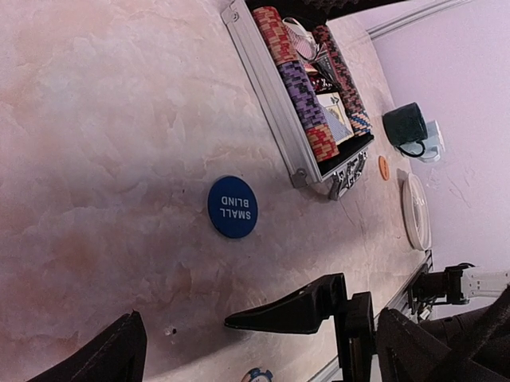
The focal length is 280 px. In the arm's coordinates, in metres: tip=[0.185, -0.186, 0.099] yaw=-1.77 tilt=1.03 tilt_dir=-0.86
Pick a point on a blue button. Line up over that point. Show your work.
Blue button: pixel (233, 207)
Spot straight below the gripper: (150, 305)
Gap right in the picture ~ 0.063 m
Gap up in the picture ~ 0.072 m
Picture right, in the arm's axes = (cos(yaw), sin(yaw)) = (cos(-1.77), sin(-1.77)) = (-0.198, -0.980)
Picture up, in the arm's axes = (-sin(yaw), cos(yaw)) = (0.980, -0.198)
Move = gap right * picture right + gap up * picture up = 0.063 * (-0.198, -0.980) + 0.072 * (0.980, -0.198) = (0.058, -0.076) m
New position = tip + move = (0.185, -0.186) + (0.058, -0.076) = (0.243, -0.262) m
Distance to move = sqrt(0.058**2 + (-0.076)**2) = 0.096 m
Already lined up (within 0.02 m)? 0.096 >= 0.02, so no
